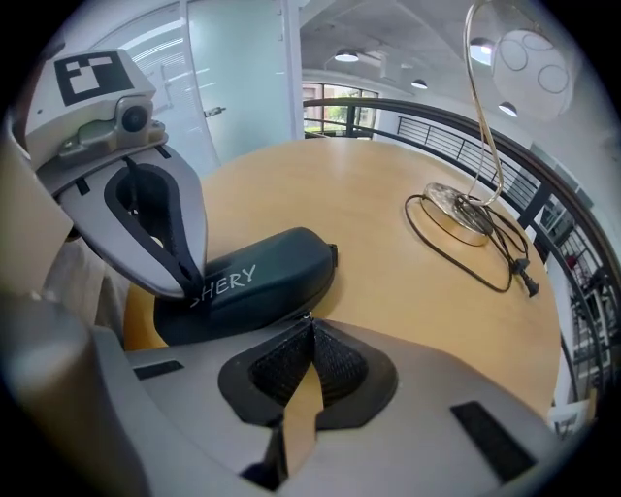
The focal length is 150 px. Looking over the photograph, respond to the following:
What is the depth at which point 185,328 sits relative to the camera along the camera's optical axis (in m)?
0.068

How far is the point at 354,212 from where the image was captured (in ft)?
0.696

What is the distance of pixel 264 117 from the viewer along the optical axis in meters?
1.229

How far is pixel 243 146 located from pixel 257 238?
68.99 inches

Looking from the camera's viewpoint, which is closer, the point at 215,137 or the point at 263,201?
the point at 263,201

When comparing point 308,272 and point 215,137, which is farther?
point 215,137

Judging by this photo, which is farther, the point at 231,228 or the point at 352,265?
the point at 231,228

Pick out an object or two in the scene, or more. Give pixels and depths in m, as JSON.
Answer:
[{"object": "lid", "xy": [246, 282], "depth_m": 0.083}]

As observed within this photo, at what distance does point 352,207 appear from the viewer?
0.220 metres

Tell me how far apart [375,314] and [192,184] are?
7.23 inches

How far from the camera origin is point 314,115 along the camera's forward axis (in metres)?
3.434

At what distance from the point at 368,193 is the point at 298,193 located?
0.411ft

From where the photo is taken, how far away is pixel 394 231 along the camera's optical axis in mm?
186

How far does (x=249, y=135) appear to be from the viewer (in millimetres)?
1301

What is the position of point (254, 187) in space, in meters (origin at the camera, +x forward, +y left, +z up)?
(0.268, 0.113, 0.117)

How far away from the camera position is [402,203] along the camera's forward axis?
0.230 metres

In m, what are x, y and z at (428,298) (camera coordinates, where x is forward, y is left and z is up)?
(0.125, -0.121, -0.053)

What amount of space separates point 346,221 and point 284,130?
179.7cm
